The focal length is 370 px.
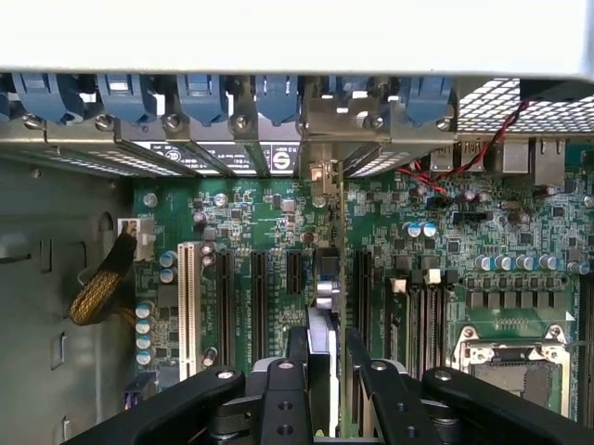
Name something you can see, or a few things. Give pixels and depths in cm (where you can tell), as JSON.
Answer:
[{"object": "big green motherboard", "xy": [445, 251], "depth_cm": 22.3}, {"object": "gpu", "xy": [328, 277]}, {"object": "blue clips", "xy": [200, 92], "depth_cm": 9.4}]

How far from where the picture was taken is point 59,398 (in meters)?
0.158

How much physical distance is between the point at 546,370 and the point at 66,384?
0.268m

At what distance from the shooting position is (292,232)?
220 millimetres

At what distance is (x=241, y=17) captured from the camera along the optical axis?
6.5 centimetres

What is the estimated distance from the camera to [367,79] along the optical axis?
0.330 feet

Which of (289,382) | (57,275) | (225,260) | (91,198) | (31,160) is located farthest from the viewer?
(225,260)

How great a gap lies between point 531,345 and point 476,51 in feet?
0.710

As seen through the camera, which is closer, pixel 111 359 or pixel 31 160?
pixel 31 160

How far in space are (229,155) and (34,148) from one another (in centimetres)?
6.3

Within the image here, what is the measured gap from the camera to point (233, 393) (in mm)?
97

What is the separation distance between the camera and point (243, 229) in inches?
8.61

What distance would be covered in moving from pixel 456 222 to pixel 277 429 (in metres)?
0.184

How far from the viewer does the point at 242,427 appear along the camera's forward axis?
0.094 meters

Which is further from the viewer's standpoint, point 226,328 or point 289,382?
point 226,328

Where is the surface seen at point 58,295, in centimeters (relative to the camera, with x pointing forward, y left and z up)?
(15.7, 10.4, -3.0)

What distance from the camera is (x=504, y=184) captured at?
22.2cm

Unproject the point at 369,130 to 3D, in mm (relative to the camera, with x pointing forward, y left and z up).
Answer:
(111, -22, 29)
